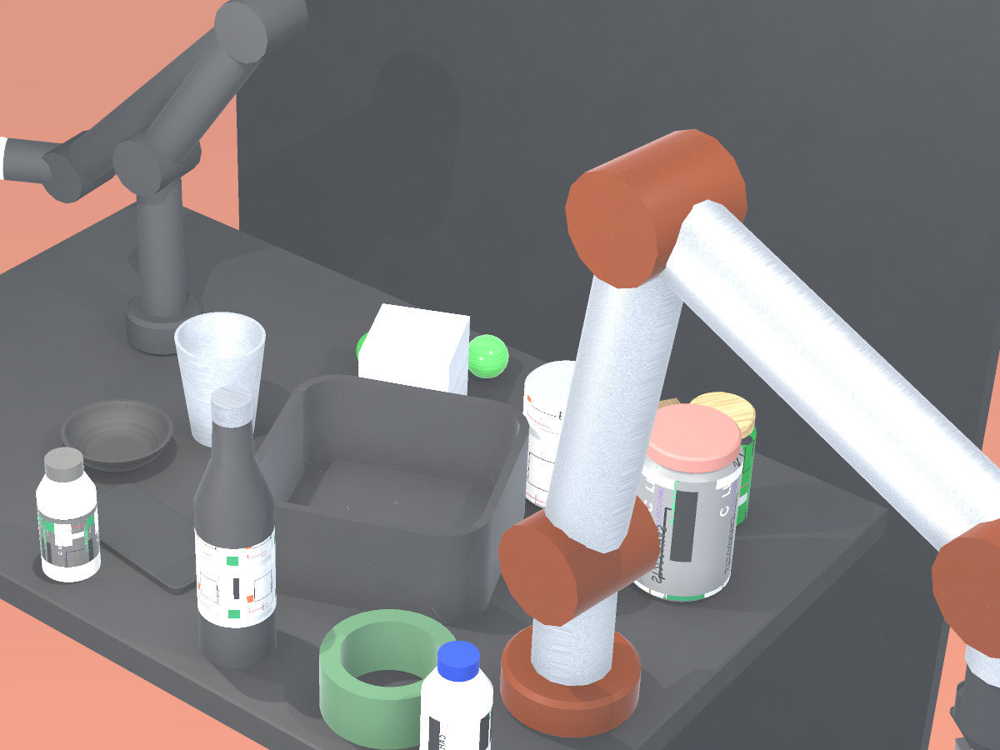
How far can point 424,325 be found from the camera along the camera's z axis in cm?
212.6

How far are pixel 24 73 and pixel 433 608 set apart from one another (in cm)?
242.7

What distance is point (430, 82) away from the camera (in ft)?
7.801

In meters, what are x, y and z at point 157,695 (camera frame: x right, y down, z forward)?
(-0.396, 0.370, 2.804)

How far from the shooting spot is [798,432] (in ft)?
7.498

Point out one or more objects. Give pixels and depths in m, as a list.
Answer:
- phone (148, 537): 1.985 m

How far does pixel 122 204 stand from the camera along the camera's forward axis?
12.311 feet

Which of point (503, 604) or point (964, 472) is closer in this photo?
point (964, 472)

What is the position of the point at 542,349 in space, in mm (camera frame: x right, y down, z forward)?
(42, -26, 2443)

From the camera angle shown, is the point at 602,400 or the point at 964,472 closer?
the point at 964,472

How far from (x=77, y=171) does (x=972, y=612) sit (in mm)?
1166

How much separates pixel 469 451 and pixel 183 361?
0.254 meters

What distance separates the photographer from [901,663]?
233.3 cm

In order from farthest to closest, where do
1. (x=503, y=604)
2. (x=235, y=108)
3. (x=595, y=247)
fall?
1. (x=235, y=108)
2. (x=503, y=604)
3. (x=595, y=247)

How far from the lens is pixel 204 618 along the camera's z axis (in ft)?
6.074

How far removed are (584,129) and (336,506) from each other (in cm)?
47.3

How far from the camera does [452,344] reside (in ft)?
6.895

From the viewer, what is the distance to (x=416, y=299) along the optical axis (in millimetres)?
2523
